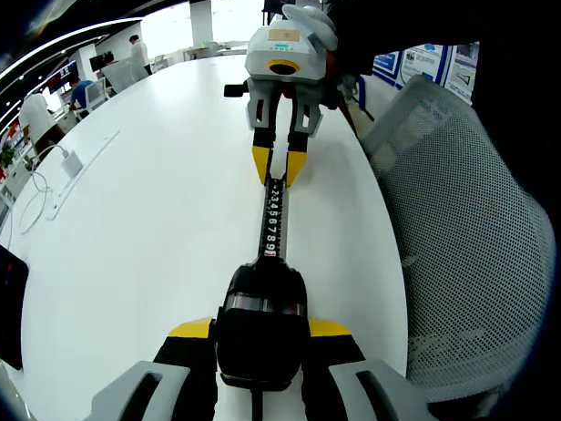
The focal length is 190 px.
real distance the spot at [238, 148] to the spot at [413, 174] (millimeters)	282
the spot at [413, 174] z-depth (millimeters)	248
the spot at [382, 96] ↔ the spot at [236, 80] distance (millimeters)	2011
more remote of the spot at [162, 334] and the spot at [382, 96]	spot at [382, 96]
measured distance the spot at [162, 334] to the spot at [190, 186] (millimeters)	185
